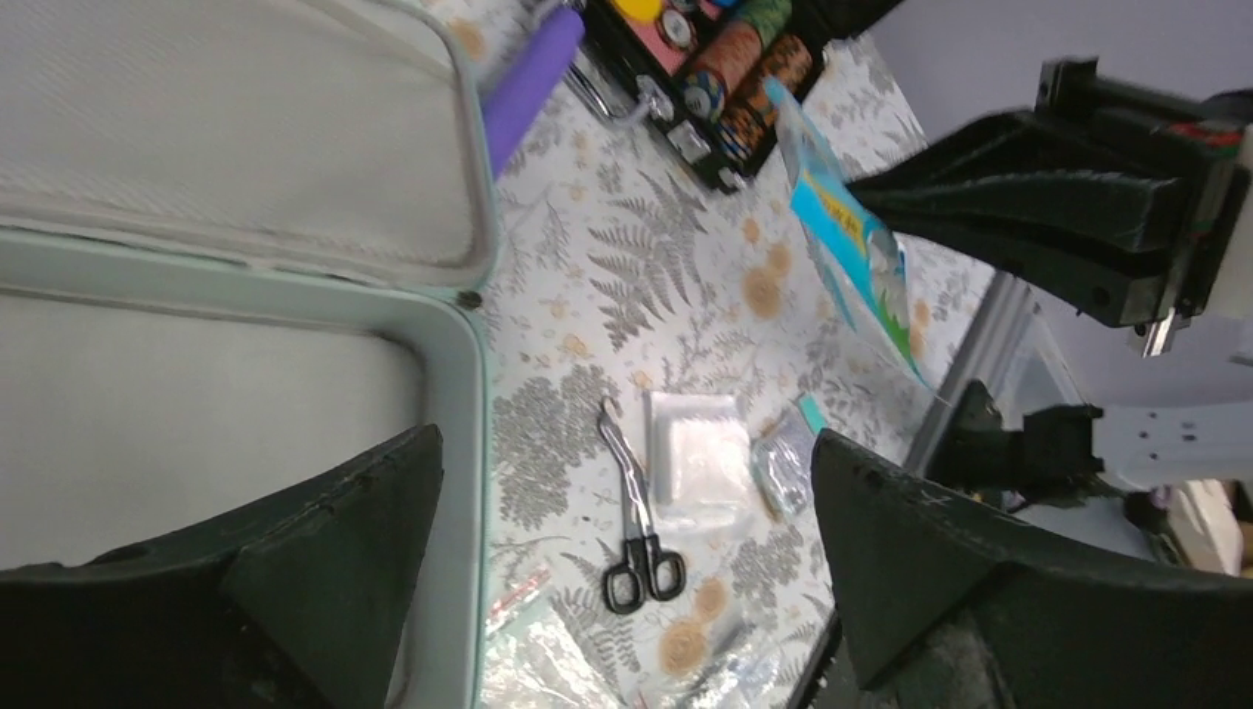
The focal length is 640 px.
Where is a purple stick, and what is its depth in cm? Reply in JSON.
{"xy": [528, 81], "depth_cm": 40.2}
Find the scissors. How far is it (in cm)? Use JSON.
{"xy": [650, 560], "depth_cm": 44.0}
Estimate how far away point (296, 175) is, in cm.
28.1
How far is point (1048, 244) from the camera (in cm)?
22.3
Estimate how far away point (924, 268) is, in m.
0.702
